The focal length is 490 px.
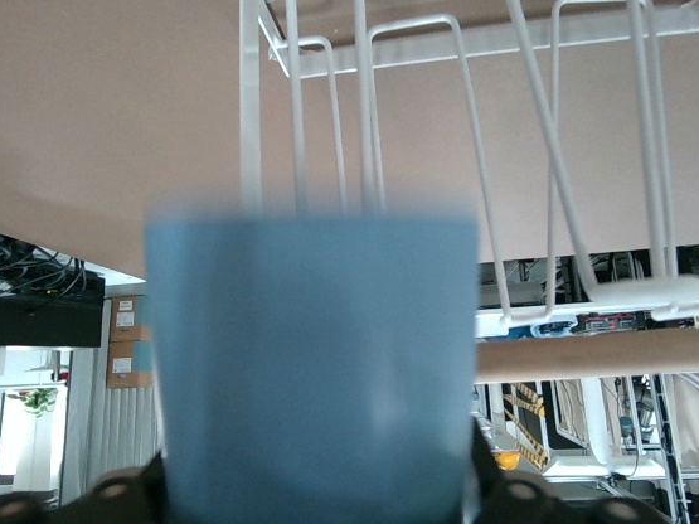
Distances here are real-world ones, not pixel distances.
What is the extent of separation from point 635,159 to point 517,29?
258 millimetres

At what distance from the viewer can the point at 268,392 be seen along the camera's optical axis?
8.7 cm

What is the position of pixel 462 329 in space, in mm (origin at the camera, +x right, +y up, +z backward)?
(22, -13, -96)

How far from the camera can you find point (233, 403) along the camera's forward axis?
0.089m

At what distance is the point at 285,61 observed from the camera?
0.265 m

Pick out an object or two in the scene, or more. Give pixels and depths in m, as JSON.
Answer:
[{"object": "cup holder", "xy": [610, 294], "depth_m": 0.120}]

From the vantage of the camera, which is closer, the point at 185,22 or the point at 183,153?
the point at 185,22

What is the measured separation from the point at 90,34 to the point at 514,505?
0.901ft

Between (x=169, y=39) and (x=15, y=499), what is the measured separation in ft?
0.731

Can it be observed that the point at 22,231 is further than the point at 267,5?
Yes

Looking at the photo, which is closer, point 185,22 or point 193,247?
point 193,247

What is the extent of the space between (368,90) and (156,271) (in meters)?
0.205

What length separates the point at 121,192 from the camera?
1.482 feet

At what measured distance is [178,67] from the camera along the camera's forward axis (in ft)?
0.902

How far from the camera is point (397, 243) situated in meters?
0.086

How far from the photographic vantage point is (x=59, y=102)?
305 mm

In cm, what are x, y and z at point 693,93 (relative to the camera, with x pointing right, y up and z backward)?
(23.3, 11.4, -32.3)

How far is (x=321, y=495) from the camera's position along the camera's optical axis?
90 millimetres
